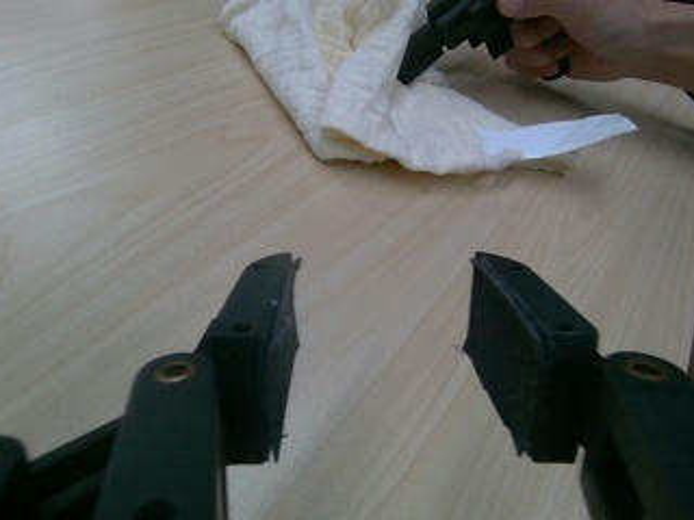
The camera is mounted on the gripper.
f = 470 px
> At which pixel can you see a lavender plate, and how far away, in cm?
Lavender plate not found.
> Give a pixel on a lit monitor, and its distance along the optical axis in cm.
Not in this picture.
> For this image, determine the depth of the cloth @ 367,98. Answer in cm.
Roughly 26.1 centimetres.
